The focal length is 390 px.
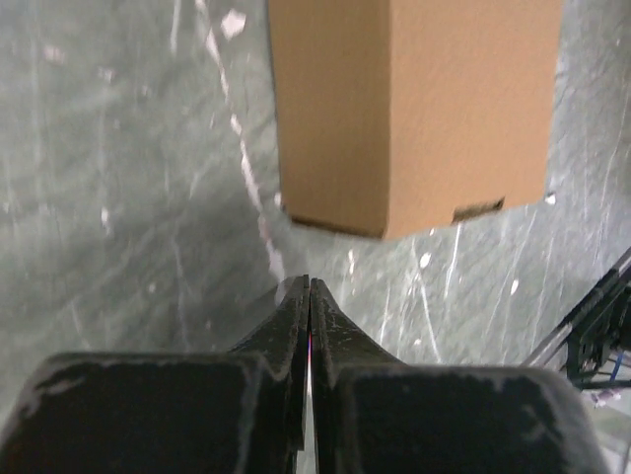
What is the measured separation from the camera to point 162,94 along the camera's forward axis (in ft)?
0.378

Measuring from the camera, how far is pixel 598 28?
27.8cm

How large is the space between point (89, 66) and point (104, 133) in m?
0.018

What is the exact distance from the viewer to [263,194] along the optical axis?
141mm

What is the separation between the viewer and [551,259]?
0.298 meters

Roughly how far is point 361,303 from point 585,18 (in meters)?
0.259

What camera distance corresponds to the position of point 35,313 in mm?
106

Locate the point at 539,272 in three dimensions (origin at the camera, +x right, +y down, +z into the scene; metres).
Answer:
(0.170, 0.024, 0.289)

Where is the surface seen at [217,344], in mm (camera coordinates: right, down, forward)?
(-35, 38, 140)

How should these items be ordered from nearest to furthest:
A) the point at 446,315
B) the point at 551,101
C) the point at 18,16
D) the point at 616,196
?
the point at 18,16 → the point at 551,101 → the point at 446,315 → the point at 616,196

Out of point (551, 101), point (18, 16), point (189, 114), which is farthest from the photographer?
point (551, 101)

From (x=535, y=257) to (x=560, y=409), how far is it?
0.281m

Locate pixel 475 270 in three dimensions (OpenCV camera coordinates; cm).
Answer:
(9.8, 1.9, 23.5)

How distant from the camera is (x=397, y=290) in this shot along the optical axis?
0.195m

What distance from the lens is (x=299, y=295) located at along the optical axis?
0.422 feet

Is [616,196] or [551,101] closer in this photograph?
[551,101]

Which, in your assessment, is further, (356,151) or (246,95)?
(246,95)

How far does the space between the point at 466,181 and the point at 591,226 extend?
28.8 cm

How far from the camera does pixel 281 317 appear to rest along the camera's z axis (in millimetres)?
105

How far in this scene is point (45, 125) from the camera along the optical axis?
10.0cm

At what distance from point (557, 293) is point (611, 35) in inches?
8.03

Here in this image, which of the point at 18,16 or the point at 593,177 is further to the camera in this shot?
the point at 593,177
